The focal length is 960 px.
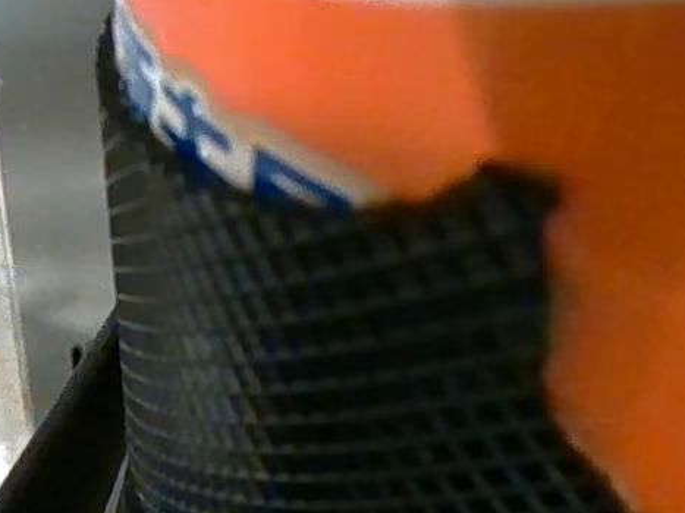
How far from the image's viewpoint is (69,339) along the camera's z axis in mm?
406

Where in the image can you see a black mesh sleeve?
[339, 480]

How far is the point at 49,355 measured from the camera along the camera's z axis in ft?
1.321

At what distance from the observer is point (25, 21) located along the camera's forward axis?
359mm

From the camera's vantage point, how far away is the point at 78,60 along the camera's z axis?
37.1cm

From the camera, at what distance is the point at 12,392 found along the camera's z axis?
1.312 ft

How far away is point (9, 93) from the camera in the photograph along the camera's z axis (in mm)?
366
